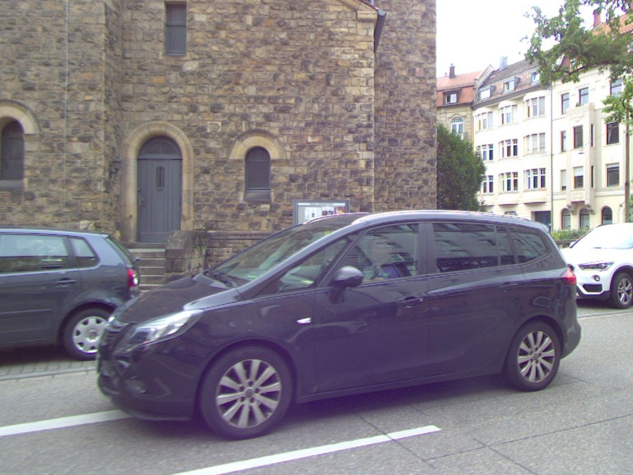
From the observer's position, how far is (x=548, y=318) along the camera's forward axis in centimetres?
504

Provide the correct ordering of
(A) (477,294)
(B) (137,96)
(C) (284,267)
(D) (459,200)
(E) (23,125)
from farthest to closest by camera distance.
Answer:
(D) (459,200) → (B) (137,96) → (E) (23,125) → (A) (477,294) → (C) (284,267)

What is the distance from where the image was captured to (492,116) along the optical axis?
2266 inches

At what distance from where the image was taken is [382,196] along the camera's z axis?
54.9 ft

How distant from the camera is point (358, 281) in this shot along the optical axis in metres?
4.08

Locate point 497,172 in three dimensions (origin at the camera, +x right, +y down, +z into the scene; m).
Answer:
(20.21, -6.96, 56.35)

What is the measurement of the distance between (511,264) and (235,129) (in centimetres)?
1009

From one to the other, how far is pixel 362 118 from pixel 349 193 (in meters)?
1.93

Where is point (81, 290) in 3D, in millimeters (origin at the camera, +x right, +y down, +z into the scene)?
(-2592, 567, 5946)

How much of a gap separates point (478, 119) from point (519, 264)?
58266 millimetres

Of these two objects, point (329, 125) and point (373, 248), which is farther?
point (329, 125)

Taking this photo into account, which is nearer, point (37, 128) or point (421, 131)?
point (37, 128)

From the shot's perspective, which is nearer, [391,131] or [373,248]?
[373,248]

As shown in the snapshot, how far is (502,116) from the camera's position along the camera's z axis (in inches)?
2185

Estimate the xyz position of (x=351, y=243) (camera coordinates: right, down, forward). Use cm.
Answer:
(29, 5, 420)

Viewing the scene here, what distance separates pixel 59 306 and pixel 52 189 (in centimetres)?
785

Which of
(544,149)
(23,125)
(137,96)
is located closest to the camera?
(23,125)

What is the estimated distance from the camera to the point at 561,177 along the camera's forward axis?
161ft

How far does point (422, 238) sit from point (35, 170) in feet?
36.9

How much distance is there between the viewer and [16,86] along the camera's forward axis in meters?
12.6

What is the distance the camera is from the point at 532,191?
170 ft

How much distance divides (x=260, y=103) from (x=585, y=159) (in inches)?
1629

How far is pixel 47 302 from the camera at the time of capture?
19.1 ft
